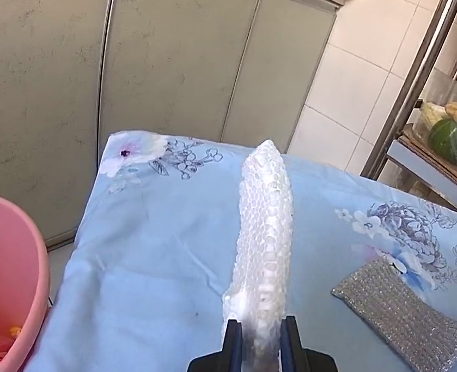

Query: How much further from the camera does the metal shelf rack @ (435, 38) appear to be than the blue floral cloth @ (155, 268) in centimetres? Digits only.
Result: 24.7
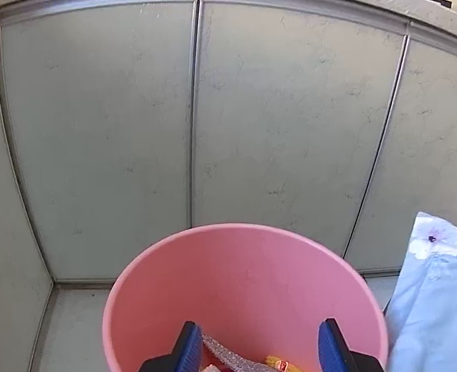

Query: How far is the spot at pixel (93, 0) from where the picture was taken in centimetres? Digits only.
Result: 48.4
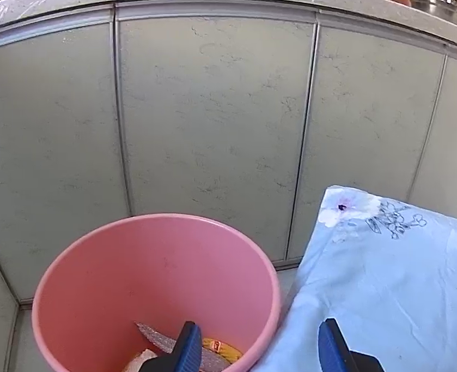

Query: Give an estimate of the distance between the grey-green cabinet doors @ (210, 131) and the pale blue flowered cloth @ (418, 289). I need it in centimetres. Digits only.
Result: 51.8
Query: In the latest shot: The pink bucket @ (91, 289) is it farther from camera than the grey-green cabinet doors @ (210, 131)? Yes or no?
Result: No.
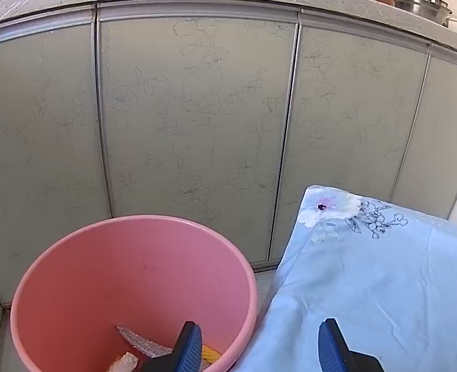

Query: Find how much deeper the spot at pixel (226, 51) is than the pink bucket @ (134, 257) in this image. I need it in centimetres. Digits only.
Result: 25.2
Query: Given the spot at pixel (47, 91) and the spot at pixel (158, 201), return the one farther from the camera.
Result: spot at pixel (158, 201)
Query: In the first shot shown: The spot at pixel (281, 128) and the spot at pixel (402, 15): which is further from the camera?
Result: spot at pixel (281, 128)
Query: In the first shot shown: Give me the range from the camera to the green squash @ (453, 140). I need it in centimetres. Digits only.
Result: 52.8
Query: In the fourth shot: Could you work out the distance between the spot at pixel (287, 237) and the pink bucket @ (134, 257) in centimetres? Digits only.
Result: 60.6
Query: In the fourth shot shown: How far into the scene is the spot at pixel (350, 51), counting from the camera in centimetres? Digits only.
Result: 69.5
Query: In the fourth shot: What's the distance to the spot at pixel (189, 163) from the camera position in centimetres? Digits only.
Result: 72.9
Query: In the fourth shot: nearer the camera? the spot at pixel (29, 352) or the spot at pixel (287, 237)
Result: spot at pixel (29, 352)
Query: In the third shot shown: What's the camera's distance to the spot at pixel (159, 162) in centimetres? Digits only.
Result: 70.5
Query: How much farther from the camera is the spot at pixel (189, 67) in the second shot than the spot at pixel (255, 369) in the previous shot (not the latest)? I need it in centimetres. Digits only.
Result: 35.8
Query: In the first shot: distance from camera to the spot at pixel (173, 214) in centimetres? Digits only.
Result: 30.9
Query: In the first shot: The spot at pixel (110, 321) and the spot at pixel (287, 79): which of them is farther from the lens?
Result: spot at pixel (287, 79)
